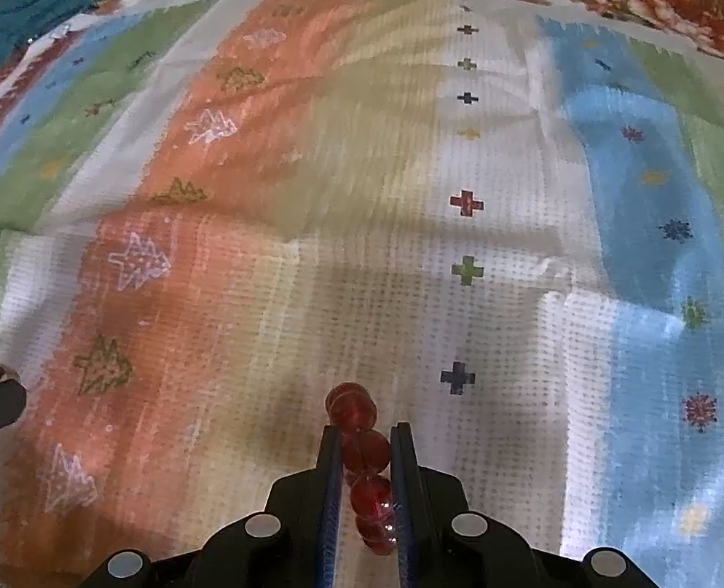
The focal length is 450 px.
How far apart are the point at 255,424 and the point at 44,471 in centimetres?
12.7

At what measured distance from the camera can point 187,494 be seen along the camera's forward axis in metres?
0.185

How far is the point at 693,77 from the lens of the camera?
0.369m

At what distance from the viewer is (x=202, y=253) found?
0.823 ft

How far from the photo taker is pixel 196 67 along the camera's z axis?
0.362m

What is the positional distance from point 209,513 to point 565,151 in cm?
31.2

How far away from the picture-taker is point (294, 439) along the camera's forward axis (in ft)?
0.647

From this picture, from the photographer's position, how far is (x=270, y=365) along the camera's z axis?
0.712 feet

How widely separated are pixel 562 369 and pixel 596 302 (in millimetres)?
43

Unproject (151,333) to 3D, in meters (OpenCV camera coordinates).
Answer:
(-0.117, 0.020, 0.229)

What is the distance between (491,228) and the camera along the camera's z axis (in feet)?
0.820

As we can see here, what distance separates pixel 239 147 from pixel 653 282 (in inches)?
11.26

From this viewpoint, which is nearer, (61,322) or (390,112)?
(61,322)

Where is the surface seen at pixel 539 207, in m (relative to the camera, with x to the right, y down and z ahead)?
(0.108, -0.055, 0.256)

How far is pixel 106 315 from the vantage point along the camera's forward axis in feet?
0.771

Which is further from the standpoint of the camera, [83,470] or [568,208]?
[568,208]
